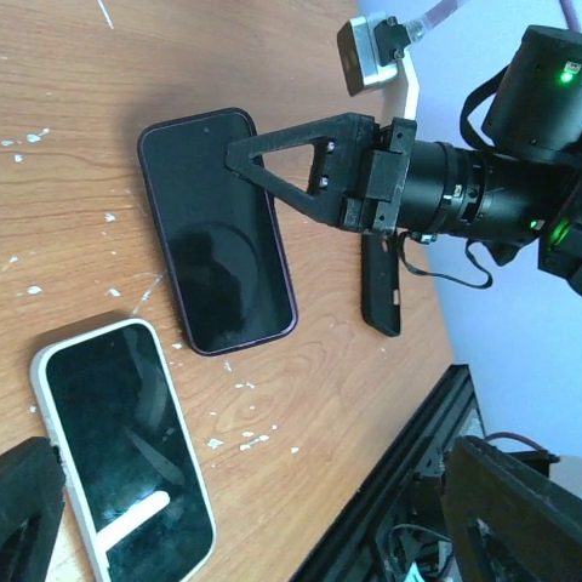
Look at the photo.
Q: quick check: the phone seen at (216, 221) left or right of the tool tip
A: left
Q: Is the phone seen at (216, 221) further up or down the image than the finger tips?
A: Up.
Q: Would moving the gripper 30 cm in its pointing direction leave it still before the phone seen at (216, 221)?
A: No.
